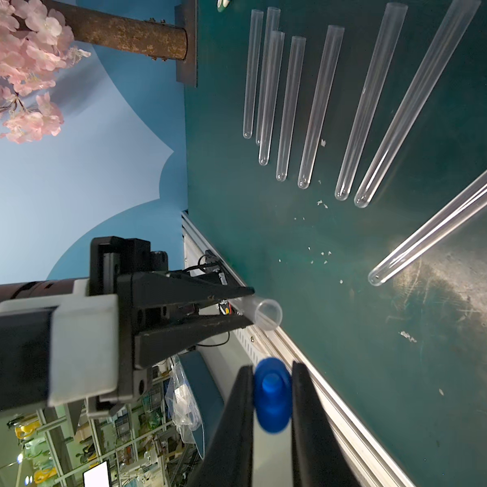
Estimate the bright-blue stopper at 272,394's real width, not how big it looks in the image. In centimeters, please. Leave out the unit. 1.2
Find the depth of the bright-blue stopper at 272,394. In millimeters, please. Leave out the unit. 83
